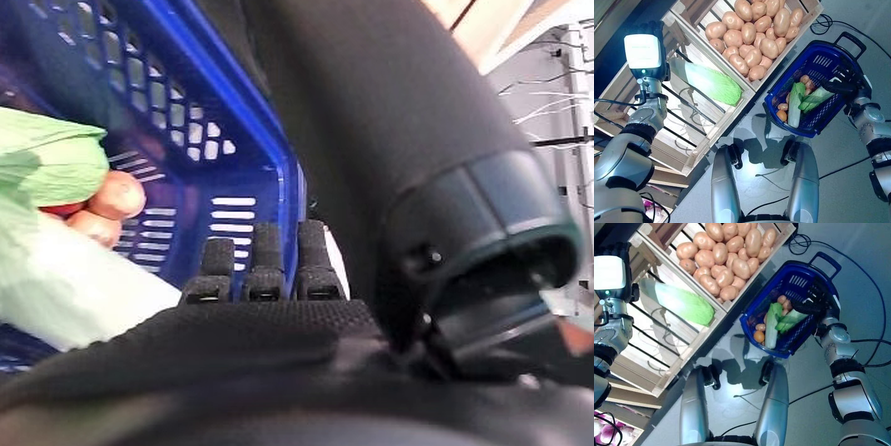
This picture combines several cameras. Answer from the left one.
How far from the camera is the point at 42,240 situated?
26.9cm

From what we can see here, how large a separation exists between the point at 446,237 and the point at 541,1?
0.56m

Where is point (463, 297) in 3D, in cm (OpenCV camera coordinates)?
(2.7, 1.2, 6.2)

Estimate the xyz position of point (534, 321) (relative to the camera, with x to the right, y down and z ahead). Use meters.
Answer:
(0.037, 0.015, 0.061)

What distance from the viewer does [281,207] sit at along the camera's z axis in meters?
0.43

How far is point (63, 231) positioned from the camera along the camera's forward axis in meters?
0.28

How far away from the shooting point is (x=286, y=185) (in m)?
0.43

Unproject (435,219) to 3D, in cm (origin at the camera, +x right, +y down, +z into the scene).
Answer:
(2.0, -0.1, 5.4)

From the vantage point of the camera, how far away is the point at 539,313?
61 millimetres

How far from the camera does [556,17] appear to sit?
0.44 m

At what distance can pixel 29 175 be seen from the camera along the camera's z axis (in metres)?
0.35

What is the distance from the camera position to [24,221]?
0.27 metres

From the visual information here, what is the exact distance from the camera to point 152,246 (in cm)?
48.2
